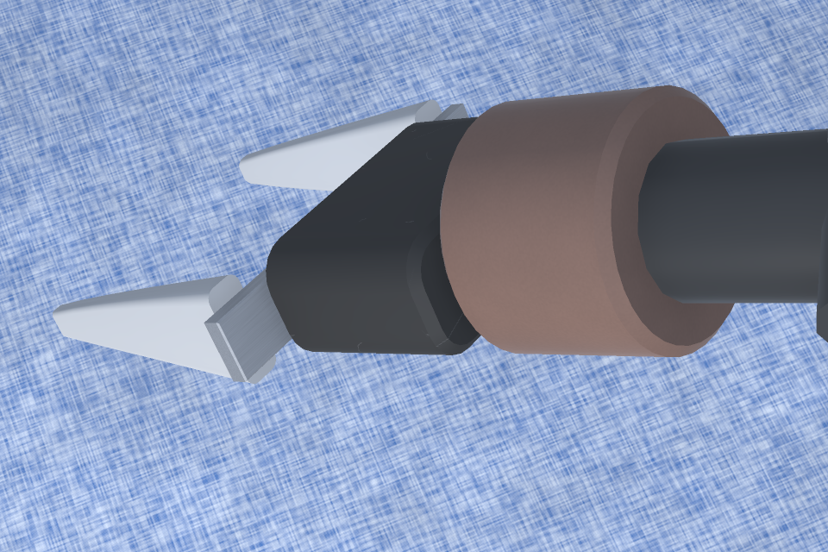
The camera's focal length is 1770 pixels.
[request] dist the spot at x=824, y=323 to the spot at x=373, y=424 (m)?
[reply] 0.500
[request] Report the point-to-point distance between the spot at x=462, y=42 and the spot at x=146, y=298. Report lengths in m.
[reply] 0.485
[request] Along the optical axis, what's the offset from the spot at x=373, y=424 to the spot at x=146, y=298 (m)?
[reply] -0.366
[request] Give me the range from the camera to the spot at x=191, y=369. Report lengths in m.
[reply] 0.892
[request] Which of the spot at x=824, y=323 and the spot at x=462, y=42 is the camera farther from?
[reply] spot at x=462, y=42
